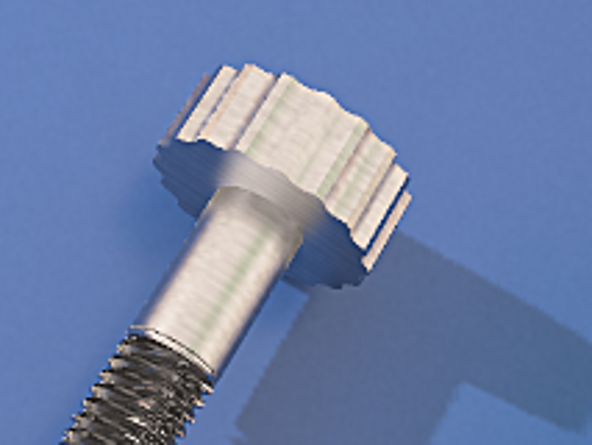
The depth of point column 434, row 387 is 11.4 inches.
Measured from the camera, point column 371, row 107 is 11.9 inches away.
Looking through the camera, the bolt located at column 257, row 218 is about 9.9 inches away.
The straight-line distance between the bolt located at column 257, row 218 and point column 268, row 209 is 0.1 inches.
